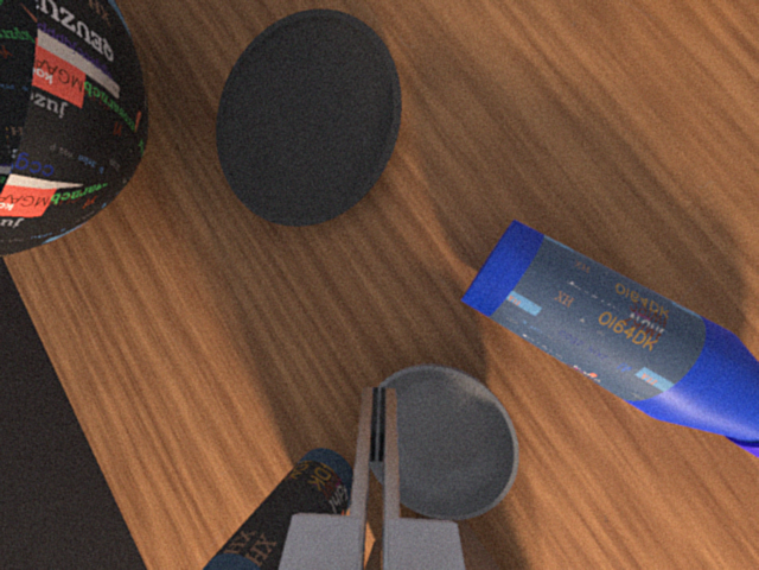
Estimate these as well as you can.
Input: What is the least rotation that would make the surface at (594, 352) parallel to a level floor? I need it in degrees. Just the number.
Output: 29
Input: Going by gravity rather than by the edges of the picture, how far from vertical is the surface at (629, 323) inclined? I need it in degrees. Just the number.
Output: 78
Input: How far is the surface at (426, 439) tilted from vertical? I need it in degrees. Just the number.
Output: 90
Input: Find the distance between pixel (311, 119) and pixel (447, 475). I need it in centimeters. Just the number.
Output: 24.3
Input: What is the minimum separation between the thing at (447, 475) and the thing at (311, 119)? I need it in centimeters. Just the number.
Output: 10.2
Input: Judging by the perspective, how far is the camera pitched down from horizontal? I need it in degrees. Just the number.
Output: 73
